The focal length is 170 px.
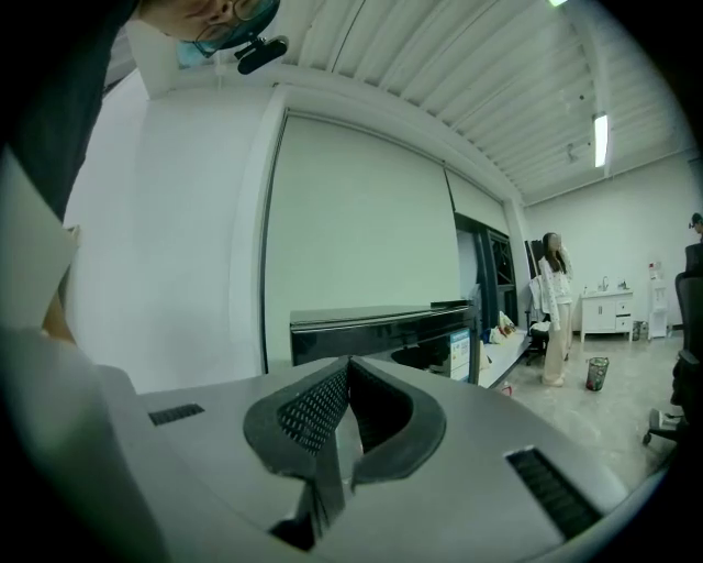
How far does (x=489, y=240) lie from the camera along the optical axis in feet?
6.506

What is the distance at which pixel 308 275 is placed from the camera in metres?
0.945

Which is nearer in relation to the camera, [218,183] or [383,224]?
[218,183]

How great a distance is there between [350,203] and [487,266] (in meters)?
2.178

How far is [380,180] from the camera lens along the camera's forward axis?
4.096 feet

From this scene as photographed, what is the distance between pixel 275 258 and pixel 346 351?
81.9 cm

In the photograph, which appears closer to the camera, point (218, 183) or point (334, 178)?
point (218, 183)

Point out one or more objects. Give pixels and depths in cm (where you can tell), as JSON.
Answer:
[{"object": "person", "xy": [551, 298]}, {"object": "fridge", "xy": [385, 327], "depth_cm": 24.2}]

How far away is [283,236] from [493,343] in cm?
254.2

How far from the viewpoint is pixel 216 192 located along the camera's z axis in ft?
2.145

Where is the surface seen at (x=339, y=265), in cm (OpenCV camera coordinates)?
(-7.7, -7.7, 102.8)

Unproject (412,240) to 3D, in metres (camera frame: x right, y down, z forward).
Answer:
(0.494, -0.309, 1.298)

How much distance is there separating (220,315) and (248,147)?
933 mm

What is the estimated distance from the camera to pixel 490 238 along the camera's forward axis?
2.016m

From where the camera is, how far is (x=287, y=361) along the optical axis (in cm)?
82.8

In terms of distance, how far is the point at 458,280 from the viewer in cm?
151.2

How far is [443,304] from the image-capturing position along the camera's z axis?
1.233 ft

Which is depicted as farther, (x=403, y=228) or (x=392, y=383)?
(x=403, y=228)
